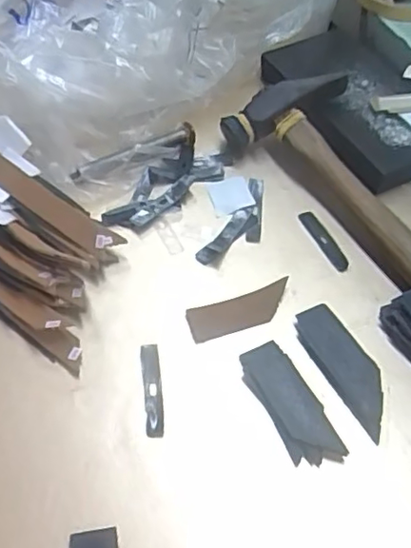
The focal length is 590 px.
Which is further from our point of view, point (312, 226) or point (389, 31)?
point (389, 31)

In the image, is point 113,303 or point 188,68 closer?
point 113,303

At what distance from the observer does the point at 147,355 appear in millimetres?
340

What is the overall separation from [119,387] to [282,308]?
10.8cm

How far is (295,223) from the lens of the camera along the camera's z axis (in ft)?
1.311

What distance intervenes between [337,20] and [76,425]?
0.400 m

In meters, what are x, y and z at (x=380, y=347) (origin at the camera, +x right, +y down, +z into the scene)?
(0.105, 0.044, 0.348)

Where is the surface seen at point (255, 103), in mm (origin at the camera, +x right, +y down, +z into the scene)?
(35, -120, 422)

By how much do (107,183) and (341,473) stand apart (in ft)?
0.798

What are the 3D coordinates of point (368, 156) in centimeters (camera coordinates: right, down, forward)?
(11.4, -8.2, 41.2)

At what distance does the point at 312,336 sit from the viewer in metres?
0.347

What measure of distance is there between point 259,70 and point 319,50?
2.46 inches

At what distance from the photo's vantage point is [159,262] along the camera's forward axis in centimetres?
38.3

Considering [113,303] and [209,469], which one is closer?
[209,469]

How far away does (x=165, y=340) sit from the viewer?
0.347 metres

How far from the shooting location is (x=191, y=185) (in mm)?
415

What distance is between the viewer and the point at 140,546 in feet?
0.920

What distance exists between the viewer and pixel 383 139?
1.383ft

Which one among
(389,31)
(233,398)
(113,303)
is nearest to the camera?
(233,398)

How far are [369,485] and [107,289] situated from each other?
0.191 metres

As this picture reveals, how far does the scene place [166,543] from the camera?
282mm

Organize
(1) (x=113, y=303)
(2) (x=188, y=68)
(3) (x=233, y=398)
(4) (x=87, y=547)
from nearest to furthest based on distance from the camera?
(4) (x=87, y=547)
(3) (x=233, y=398)
(1) (x=113, y=303)
(2) (x=188, y=68)

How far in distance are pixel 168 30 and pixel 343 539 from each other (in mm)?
335
